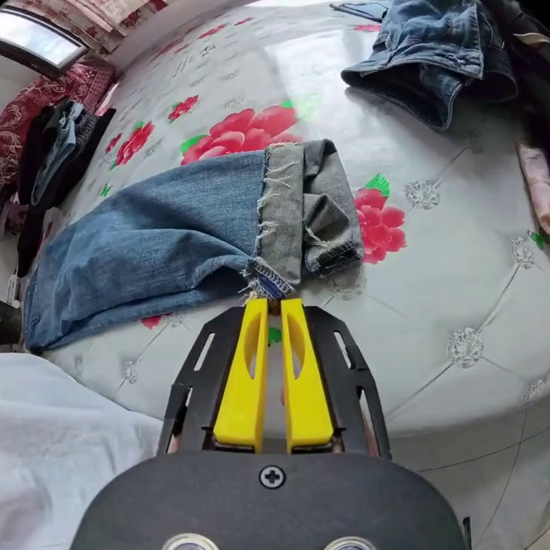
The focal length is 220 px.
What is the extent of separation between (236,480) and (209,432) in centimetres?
2.1

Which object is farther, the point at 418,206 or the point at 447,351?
the point at 418,206

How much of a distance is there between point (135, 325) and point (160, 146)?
14.79 inches

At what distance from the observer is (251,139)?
0.973 ft

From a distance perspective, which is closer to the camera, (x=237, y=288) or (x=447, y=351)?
(x=447, y=351)

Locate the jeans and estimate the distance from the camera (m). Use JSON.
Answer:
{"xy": [153, 243], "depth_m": 0.253}

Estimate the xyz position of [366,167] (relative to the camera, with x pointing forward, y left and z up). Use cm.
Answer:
(22.4, -10.1, 12.2)

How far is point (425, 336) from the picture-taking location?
0.16m

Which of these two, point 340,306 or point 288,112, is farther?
point 288,112

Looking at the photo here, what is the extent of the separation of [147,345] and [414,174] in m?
0.39

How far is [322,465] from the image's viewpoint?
0.04 meters

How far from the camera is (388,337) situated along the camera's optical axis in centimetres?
17.3

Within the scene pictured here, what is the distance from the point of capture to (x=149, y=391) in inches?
9.62

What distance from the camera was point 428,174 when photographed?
19.8 centimetres

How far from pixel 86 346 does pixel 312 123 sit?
547 mm

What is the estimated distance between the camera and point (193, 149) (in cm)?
34.4

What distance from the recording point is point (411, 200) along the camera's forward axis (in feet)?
0.65

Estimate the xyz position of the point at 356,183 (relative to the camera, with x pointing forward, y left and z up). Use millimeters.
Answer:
(223, -88, 100)
